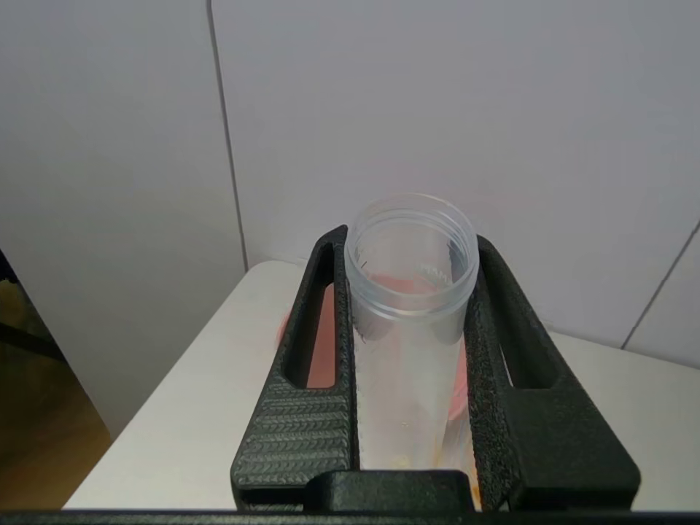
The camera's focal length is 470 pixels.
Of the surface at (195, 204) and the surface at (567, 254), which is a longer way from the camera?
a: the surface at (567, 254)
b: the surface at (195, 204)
b
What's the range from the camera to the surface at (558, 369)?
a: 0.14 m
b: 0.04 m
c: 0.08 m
c
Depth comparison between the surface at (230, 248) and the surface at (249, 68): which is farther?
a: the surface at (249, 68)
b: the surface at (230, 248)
b
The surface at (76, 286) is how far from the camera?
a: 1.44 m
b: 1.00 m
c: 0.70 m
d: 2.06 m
c
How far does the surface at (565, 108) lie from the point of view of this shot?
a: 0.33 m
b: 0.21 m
a
